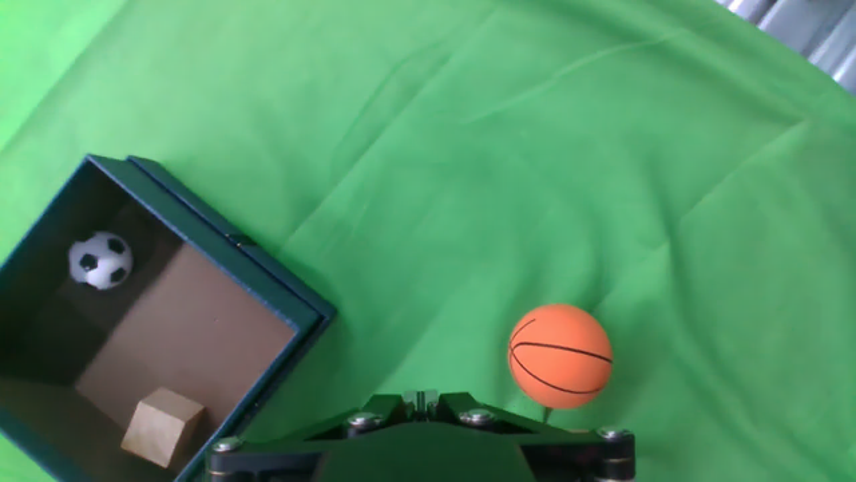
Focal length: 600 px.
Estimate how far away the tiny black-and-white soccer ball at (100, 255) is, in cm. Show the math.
Actual size ≈ 3.4 cm
Opposite edges: (100, 232), (100, 289)
Apparent size = 289 − 232 = 57 px
Depth = focal length × actual size ÷ apparent size = 600 × 3.4 ÷ 57 = 35.8 cm
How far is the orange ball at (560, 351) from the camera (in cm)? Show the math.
Actual size ≈ 5.8 cm
Opposite edges: (560, 304), (560, 407)
Apparent size = 407 − 304 = 103 px
Depth = focal length × actual size ÷ apparent size = 600 × 5.8 ÷ 103 = 33.8 cm
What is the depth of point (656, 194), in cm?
38.5
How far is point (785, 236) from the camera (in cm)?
38.3
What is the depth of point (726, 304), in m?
0.385
